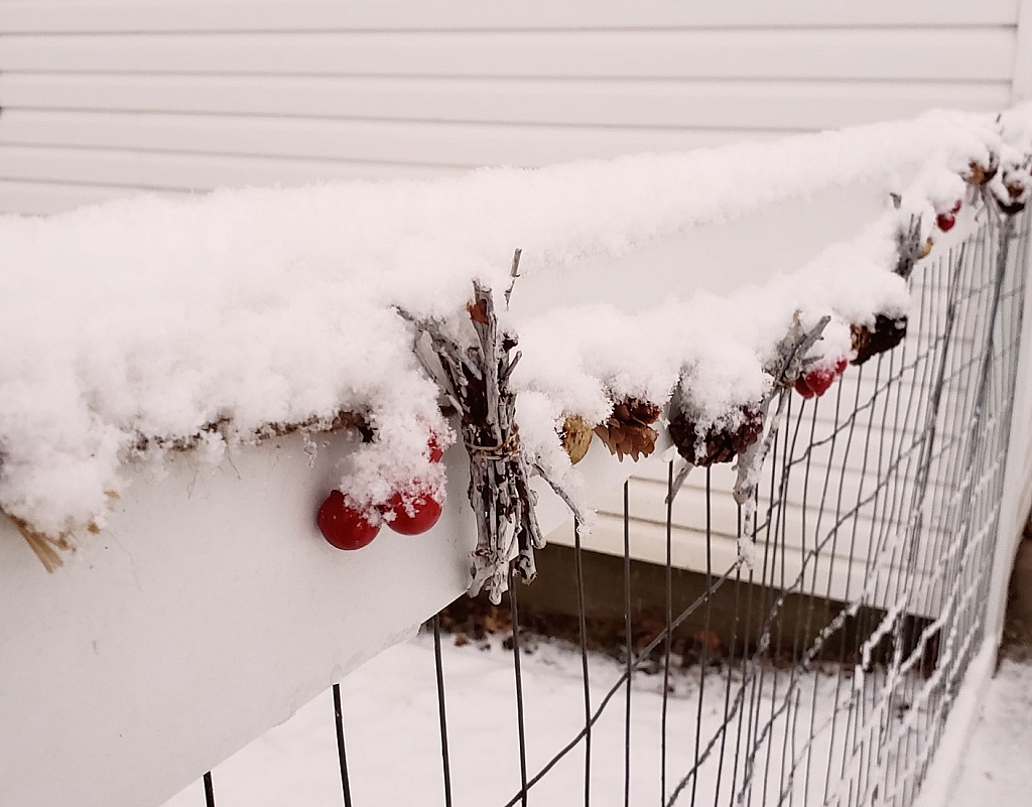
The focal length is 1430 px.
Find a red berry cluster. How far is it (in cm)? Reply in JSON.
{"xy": [390, 512], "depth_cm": 50.8}
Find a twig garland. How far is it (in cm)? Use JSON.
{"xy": [491, 444], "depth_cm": 54.1}
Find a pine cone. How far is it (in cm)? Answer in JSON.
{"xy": [715, 437], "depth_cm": 72.0}
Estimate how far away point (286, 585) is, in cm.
51.3
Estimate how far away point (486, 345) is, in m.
0.52
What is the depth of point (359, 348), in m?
0.50
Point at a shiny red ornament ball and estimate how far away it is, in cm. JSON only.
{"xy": [345, 523], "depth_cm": 50.7}
